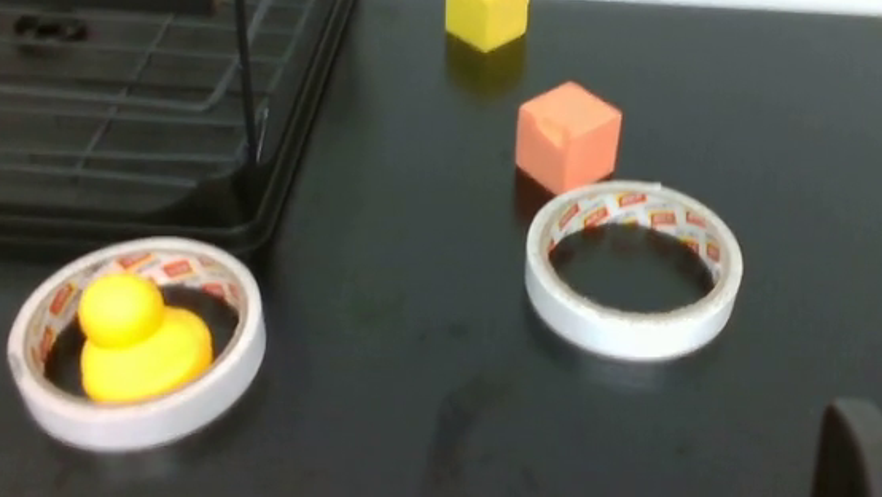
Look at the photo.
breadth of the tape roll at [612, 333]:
10.4 cm
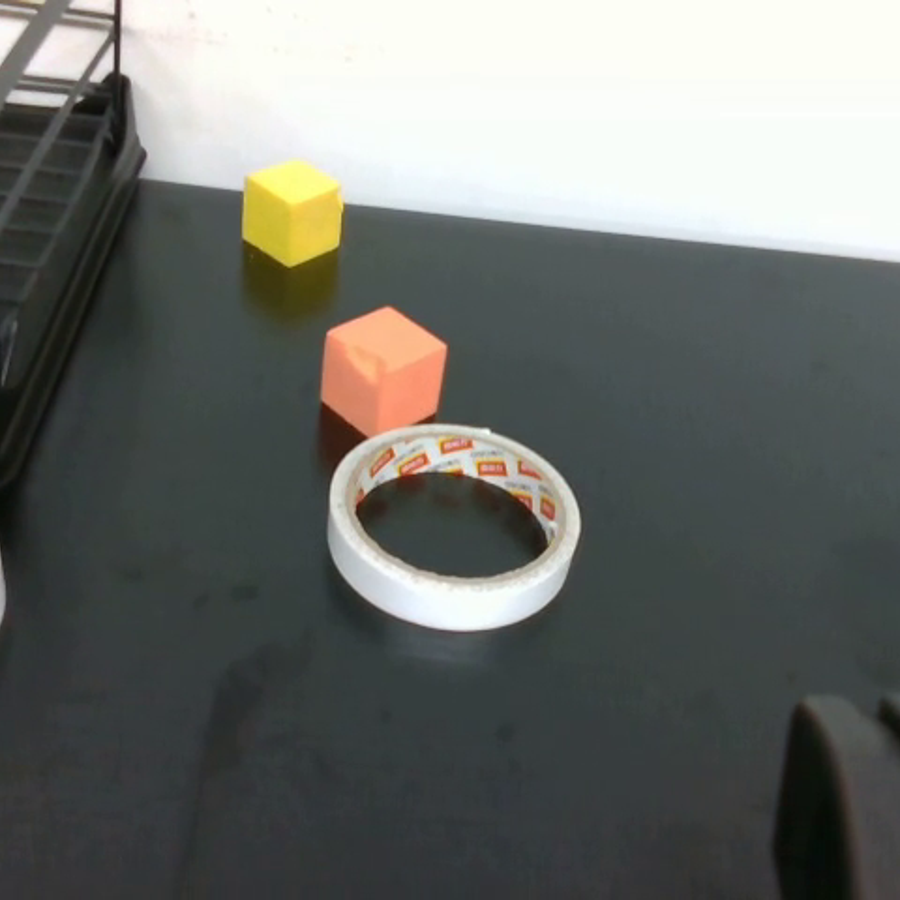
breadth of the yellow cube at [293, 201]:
5.1 cm
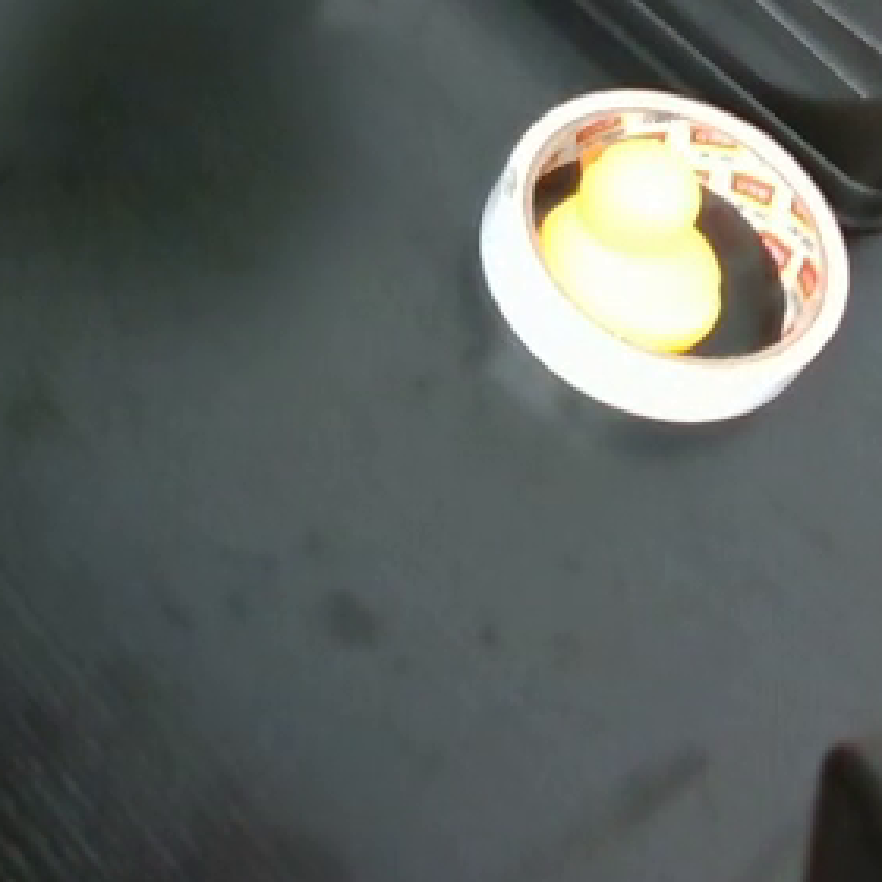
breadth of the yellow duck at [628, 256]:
5.0 cm
